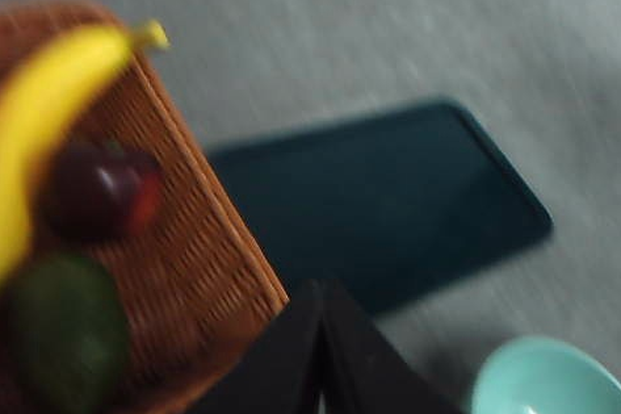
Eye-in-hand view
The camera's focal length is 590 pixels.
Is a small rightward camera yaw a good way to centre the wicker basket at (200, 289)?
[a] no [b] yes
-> [a]
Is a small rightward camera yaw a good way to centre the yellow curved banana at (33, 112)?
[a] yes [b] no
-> [b]
